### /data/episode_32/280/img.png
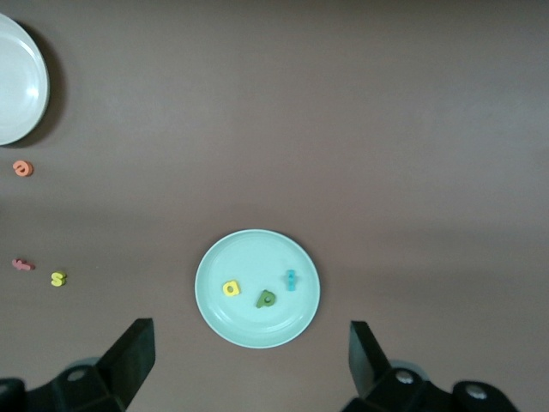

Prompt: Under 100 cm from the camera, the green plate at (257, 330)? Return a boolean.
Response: True

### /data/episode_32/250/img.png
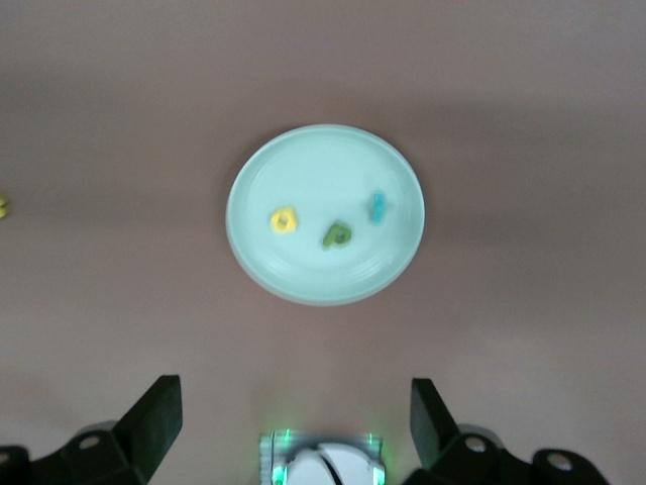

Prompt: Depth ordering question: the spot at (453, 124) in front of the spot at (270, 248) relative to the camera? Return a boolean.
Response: True

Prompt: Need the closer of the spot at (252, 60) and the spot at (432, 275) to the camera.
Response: The spot at (252, 60), by the look of it.

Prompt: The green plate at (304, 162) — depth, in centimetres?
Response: The camera is 38.3 cm from the green plate at (304, 162).

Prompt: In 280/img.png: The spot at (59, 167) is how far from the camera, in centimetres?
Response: Roughly 54.4 cm from the viewpoint.

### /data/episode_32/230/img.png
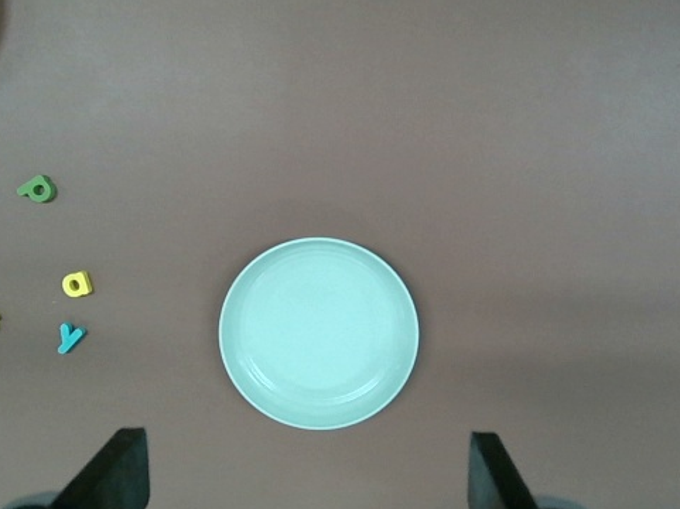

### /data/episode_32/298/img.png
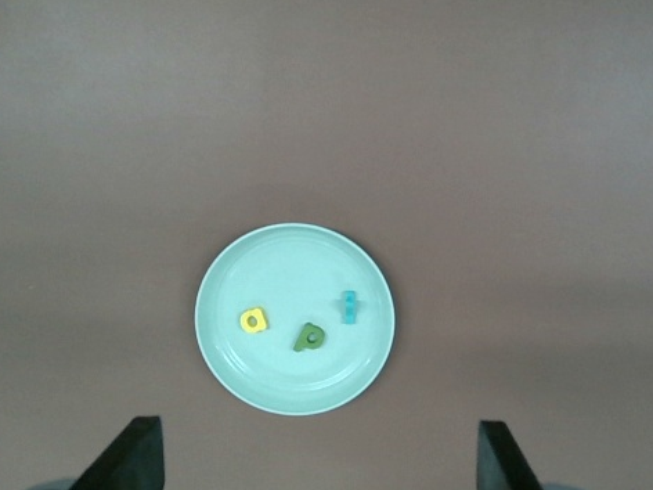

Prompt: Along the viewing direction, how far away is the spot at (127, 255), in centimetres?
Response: Maybe 56.3 cm.

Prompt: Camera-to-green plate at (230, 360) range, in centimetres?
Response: It's about 56.5 cm away.

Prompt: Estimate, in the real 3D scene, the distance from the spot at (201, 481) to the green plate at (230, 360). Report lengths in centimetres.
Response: My estimate is 15.0 cm.

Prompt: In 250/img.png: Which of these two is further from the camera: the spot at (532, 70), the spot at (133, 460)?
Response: The more distant is the spot at (532, 70).

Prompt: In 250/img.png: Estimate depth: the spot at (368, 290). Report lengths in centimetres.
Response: The camera is 44.4 cm from the spot at (368, 290).

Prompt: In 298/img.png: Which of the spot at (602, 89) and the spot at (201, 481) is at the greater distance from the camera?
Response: The spot at (201, 481) is the farther one.

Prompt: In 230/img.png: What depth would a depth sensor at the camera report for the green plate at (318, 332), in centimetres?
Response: Its depth is about 56.5 cm.

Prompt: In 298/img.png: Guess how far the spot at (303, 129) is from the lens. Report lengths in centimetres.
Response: The depth is 52.6 cm.

